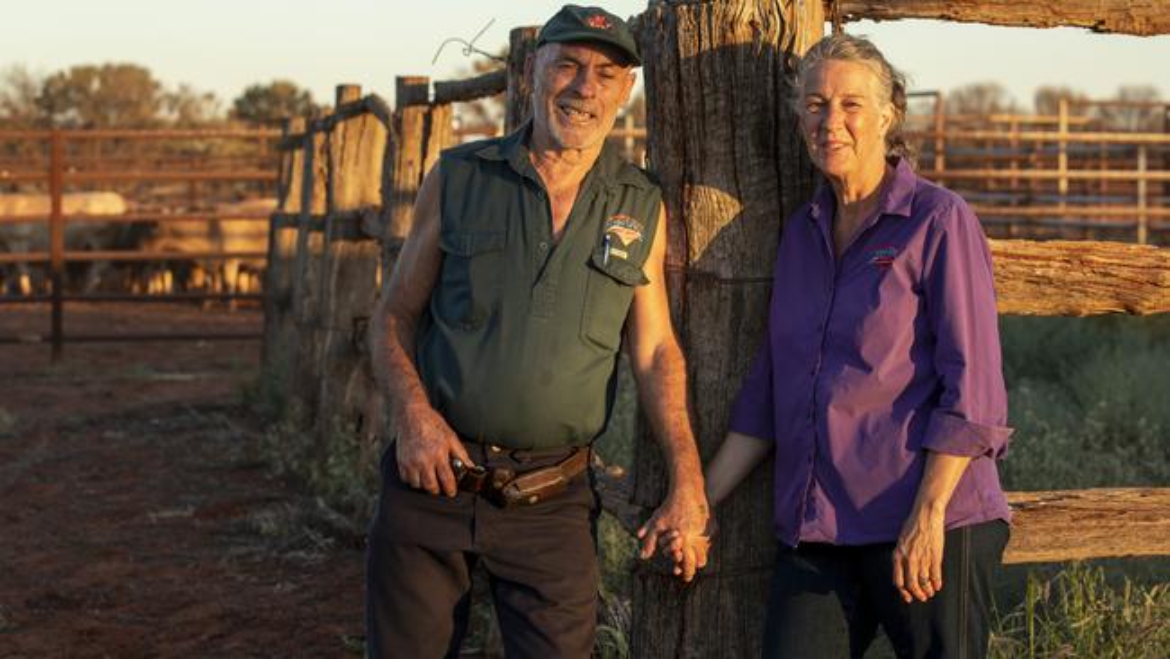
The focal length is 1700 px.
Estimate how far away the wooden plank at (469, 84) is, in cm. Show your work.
Opposite edges: (433, 95), (507, 80)
Real span ~ 29.1 cm
Apparent span = sqrt((507 - 433)**2 + (95 - 80)**2) = 76 px
Depth = focal length * real span / apparent span = 1700 * 29.1 / 76 = 650.9 cm
